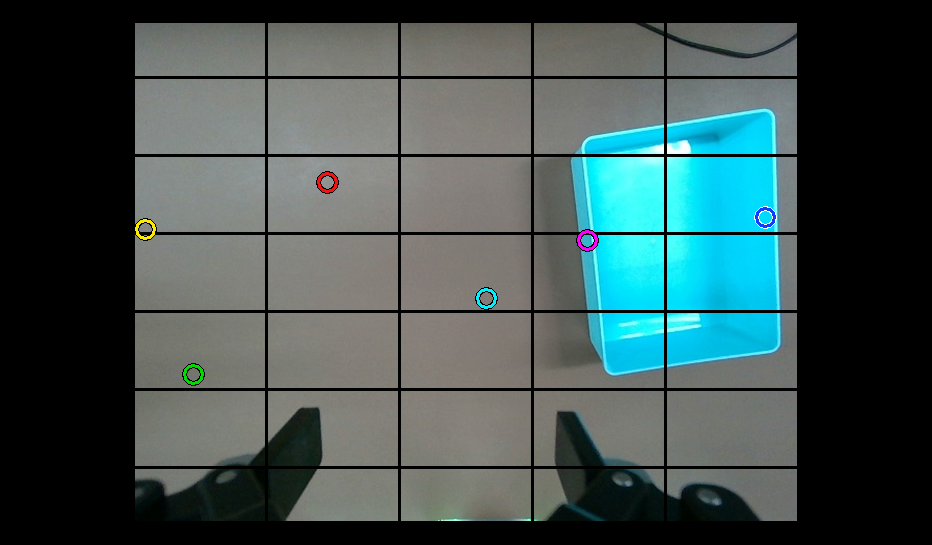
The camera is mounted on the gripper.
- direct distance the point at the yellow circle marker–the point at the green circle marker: 24.7 centimetres
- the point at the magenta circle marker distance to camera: 56.1 centimetres
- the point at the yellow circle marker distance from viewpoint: 62.7 centimetres
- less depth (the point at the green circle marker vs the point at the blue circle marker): the point at the blue circle marker
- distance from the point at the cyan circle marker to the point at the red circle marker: 30.2 centimetres
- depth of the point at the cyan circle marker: 63.8 centimetres
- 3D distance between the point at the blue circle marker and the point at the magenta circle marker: 23.2 centimetres
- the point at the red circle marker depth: 61.2 centimetres
